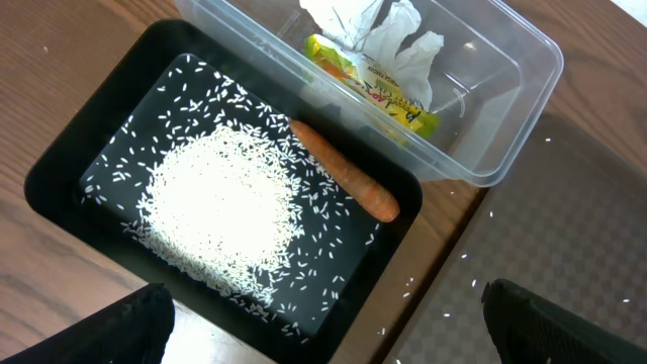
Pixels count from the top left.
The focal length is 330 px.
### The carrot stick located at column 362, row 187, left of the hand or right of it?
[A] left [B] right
B

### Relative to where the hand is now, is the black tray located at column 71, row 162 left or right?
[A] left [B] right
A

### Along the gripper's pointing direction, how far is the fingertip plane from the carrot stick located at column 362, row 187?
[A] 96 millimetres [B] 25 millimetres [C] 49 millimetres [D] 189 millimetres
D

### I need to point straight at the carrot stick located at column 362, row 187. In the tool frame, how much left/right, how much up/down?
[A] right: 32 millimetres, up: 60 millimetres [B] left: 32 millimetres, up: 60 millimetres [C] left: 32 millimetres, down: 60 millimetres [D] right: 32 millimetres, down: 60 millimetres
D

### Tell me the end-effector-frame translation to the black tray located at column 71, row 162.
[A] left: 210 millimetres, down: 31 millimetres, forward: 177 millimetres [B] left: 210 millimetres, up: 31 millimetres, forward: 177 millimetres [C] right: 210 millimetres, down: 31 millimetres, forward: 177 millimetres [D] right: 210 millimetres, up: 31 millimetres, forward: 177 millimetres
A

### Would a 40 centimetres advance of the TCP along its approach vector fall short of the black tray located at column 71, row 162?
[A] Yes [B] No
B

